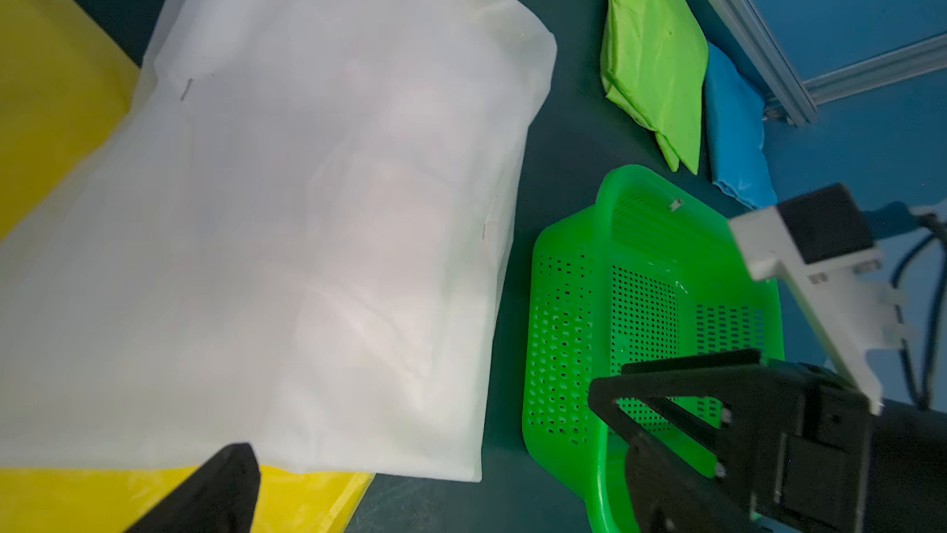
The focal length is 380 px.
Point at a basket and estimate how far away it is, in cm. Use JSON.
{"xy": [641, 286], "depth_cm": 43.6}
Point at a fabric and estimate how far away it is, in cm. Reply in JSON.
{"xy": [652, 45], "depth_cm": 46.2}
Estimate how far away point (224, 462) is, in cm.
8.4
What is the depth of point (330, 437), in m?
0.18
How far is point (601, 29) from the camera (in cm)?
44.7
